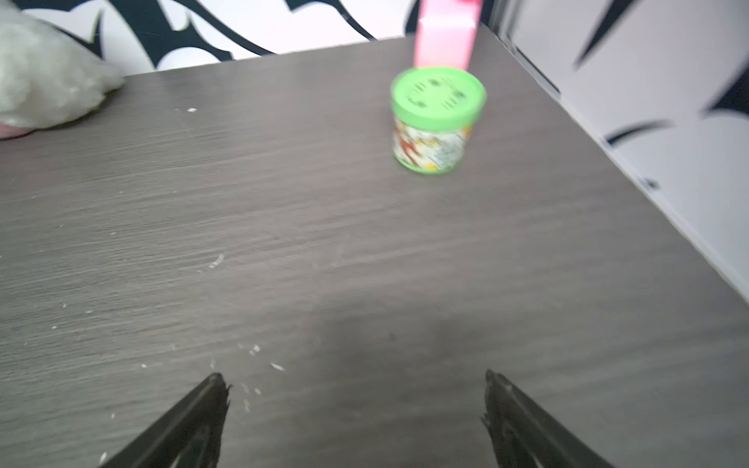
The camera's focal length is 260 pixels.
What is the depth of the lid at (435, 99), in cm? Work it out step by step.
Real size ≈ 6.8 cm
Edge pixels: (392, 99), (485, 99)
Size in pixels = 485 - 392 = 93 px
Depth = focal length · real size / size in pixels = 260 · 6.8 / 93 = 19.0 cm
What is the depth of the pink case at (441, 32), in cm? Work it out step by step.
Real size ≈ 4.6 cm
Edge pixels: (416, 30), (475, 35)
Size in pixels = √((475 - 416)² + (35 - 30)²) = 59 px
Depth = focal length · real size / size in pixels = 260 · 4.6 / 59 = 20.3 cm
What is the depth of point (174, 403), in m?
0.148
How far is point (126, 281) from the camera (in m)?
0.192
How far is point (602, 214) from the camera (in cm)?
19.3
